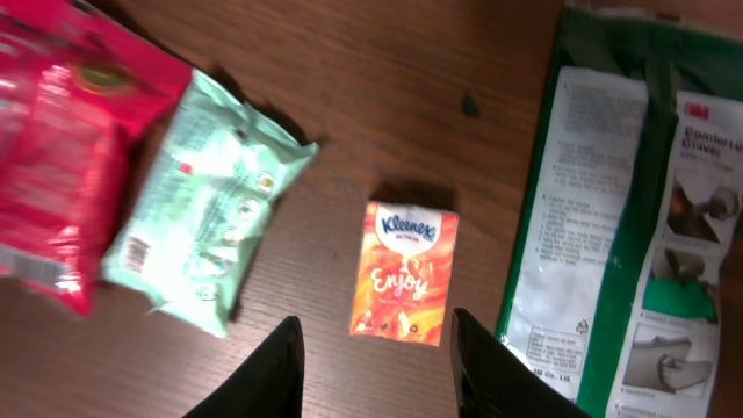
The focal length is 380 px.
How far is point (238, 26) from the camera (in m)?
0.227
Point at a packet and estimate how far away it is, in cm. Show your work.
Position in the image: (403, 276)
Edges: (394, 339), (413, 205)
Size in pixels = sqrt((413 - 394)^2 + (339 - 205)^2) = 135 px
Actual size: about 7.3 cm
Depth = focal length * actual size / size in pixels = 380 * 7.3 / 135 = 20.5 cm
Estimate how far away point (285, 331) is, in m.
0.083
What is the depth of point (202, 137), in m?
0.204
